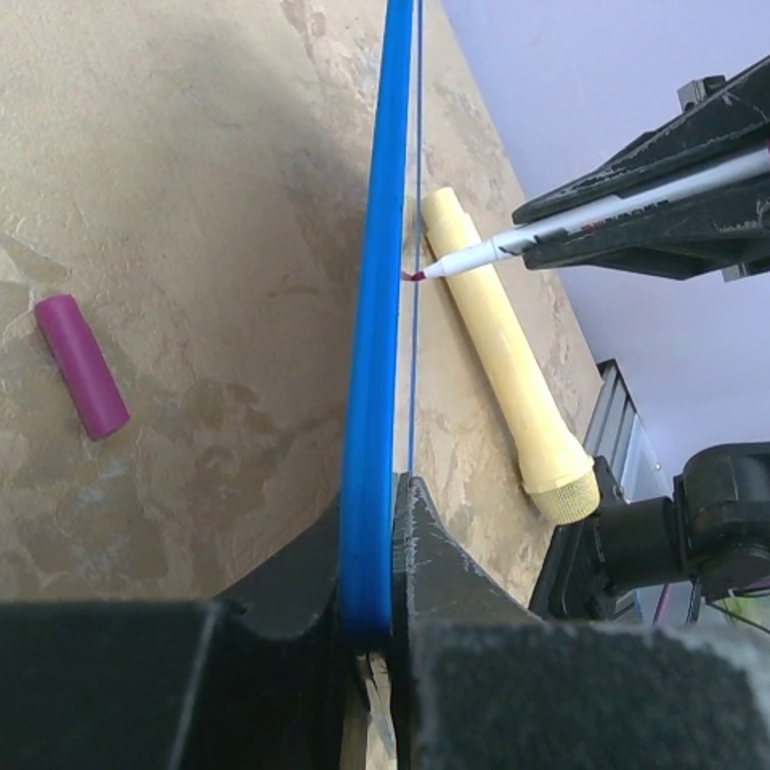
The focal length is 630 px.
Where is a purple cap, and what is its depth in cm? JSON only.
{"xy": [97, 397], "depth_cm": 17.8}
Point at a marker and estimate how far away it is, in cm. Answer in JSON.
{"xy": [749, 164], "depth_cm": 19.7}
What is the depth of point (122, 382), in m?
0.196
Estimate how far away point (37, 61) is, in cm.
20.3
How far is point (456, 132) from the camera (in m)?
0.524
